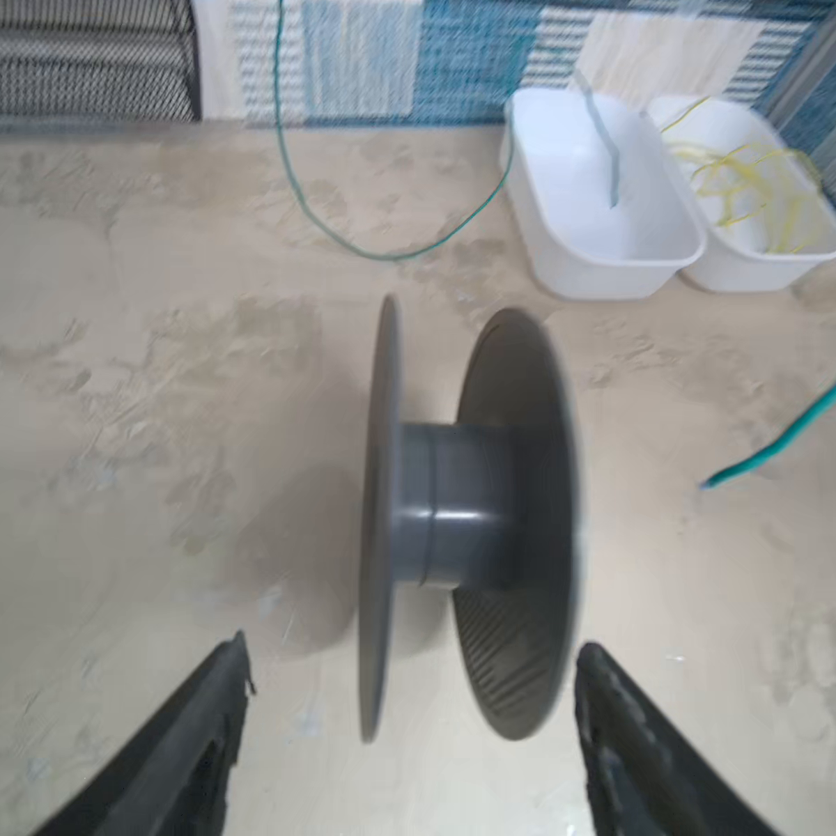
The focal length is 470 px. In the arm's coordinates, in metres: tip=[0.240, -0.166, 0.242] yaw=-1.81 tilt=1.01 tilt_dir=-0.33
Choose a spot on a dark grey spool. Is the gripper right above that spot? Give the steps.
Dark grey spool: pixel (456, 520)
Where the gripper would land: (367, 689)
Offset right in the image ≈ 0.035 m
Offset up in the image ≈ 0.059 m
Image right, in the arm's axes = (cos(yaw), sin(yaw)) = (cos(-1.81), sin(-1.81)) = (-0.237, -0.972)
Image up, in the arm's axes = (-sin(yaw), cos(yaw)) = (0.972, -0.237)
Move = offset right × image right + offset up × image up = 0.035 × (-0.237, -0.972) + 0.059 × (0.972, -0.237) = (0.049, -0.048) m
Goal = tip + move = (0.240, -0.166) + (0.049, -0.048) = (0.289, -0.214) m
Distance to move = √(0.049² + (-0.048)²) = 0.069 m
Lined up (within 0.02 m)? 0.069 ≥ 0.02, so no
